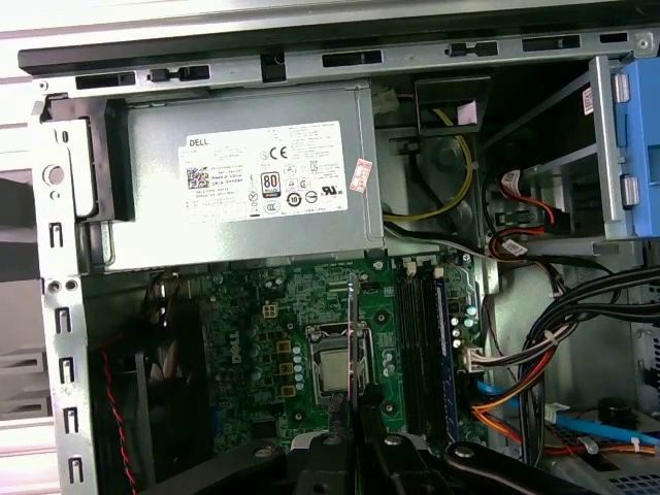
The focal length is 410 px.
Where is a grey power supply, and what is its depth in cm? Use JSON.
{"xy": [237, 175], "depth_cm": 19.3}
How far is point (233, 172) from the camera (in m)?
0.193
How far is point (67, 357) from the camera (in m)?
0.178
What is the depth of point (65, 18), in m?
0.168
